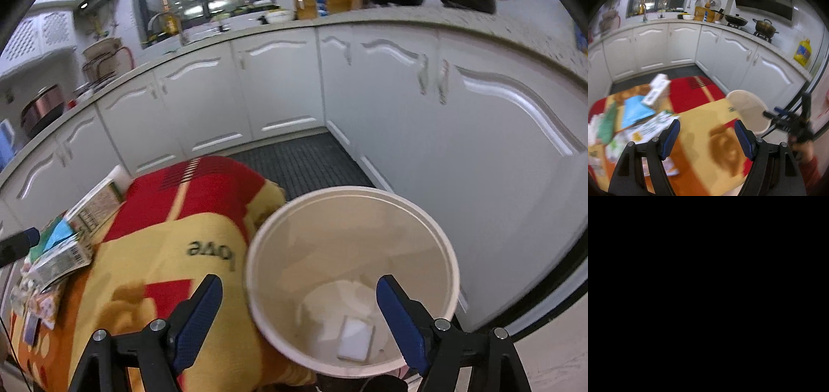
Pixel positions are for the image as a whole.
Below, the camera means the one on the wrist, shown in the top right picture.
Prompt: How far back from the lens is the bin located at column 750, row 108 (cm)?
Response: The camera is 53.5 cm from the bin located at column 750, row 108.

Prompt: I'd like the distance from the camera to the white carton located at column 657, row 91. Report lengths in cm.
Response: The camera is 21.7 cm from the white carton located at column 657, row 91.

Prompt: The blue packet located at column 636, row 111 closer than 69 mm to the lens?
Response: Nope.

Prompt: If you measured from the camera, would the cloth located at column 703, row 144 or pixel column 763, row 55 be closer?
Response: The cloth located at column 703, row 144 is closer to the camera.

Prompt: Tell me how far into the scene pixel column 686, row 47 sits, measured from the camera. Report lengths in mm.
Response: Estimated at 1185 mm.

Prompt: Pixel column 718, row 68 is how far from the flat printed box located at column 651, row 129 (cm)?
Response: ~99.9 cm

